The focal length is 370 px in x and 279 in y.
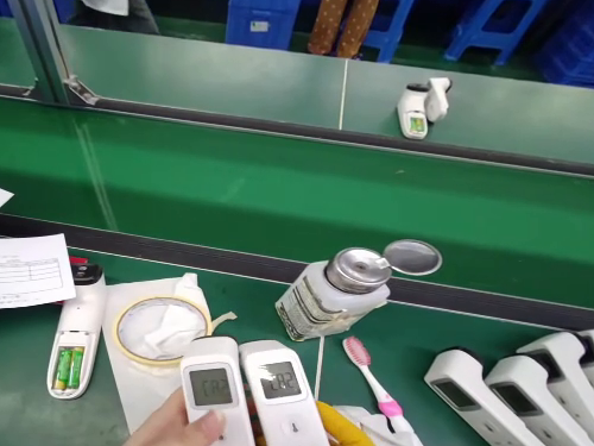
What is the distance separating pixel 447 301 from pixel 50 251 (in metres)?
0.386

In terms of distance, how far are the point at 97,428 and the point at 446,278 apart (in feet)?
1.323

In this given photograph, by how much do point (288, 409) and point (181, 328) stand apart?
5.91 inches

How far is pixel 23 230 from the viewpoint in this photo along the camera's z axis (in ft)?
1.184

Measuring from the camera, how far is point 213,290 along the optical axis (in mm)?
357

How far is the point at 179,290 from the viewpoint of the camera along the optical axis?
33.8 centimetres

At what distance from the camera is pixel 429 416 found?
1.016 feet

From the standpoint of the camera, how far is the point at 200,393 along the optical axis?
19.5cm

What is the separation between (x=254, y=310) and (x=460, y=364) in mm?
180

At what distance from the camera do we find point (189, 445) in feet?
0.497

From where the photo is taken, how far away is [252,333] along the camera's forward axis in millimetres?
325

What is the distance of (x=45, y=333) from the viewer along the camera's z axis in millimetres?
279

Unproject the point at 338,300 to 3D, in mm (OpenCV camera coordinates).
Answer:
(29, 72, 267)

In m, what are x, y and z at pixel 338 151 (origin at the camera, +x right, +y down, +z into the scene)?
(0.051, -0.130, 0.617)

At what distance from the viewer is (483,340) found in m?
0.385

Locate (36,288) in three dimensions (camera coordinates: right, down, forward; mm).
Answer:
(-218, 67, 268)
